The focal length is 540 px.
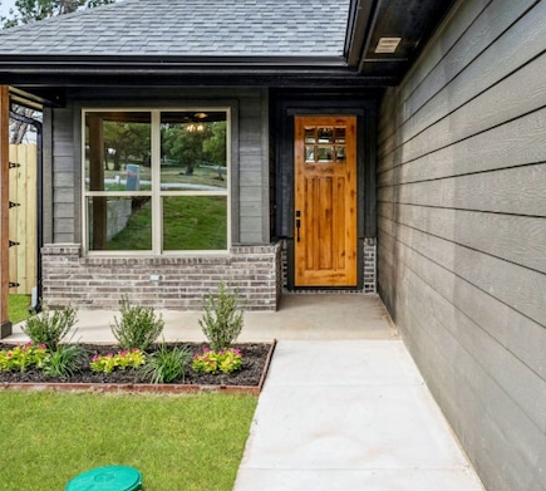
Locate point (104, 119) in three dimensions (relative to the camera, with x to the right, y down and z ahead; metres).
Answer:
(-1.88, -1.40, 5.97)

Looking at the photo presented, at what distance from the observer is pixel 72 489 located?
2322mm

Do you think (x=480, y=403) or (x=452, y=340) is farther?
(x=452, y=340)

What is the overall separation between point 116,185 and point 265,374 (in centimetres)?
316

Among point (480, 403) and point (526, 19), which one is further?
point (480, 403)

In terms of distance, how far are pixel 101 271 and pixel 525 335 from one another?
493 cm

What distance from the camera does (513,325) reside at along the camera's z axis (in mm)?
2018

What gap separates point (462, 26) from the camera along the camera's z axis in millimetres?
2707

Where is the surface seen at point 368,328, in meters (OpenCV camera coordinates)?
(0.90, 0.78, 5.21)

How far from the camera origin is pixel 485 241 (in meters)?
2.34

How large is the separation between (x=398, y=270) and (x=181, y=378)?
2268 millimetres

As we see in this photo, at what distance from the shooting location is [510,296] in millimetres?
2061

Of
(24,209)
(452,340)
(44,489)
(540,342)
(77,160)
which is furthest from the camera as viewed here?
(24,209)

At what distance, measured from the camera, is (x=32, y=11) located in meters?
12.9

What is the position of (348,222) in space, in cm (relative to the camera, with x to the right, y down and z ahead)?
(98, -30, 705)

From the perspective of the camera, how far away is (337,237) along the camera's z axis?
23.2ft

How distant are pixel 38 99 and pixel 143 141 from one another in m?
1.22

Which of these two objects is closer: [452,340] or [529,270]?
[529,270]

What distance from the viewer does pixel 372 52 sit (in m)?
4.13

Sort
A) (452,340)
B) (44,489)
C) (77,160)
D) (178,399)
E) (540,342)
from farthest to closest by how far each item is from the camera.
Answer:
(77,160) → (178,399) → (452,340) → (44,489) → (540,342)

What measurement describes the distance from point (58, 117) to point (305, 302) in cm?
349

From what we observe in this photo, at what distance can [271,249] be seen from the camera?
234 inches

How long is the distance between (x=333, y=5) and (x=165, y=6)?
186 cm
